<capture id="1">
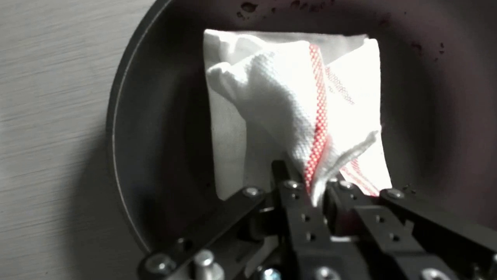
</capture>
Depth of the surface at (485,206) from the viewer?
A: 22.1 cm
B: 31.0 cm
A: 22.1 cm
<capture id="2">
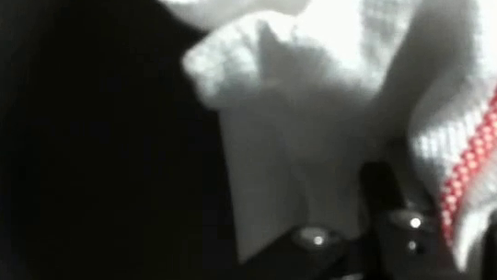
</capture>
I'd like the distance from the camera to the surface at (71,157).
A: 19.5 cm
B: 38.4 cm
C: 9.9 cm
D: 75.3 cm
A: 19.5 cm
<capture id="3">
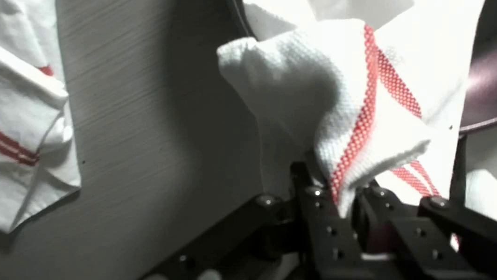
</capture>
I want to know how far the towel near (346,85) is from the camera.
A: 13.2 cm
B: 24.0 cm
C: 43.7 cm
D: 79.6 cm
A: 13.2 cm
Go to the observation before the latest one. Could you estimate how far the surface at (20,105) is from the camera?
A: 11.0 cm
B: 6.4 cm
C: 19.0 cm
C: 19.0 cm
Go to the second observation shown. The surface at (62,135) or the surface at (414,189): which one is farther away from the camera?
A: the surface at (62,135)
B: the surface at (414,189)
A: the surface at (62,135)
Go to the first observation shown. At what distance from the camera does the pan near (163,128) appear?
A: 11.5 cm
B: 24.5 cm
B: 24.5 cm
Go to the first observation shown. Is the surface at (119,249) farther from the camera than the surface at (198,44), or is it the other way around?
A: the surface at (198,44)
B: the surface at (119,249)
B: the surface at (119,249)
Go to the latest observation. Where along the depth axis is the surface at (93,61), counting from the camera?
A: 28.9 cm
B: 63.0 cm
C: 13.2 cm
A: 28.9 cm
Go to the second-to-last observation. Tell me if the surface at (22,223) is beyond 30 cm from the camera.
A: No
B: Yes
A: No
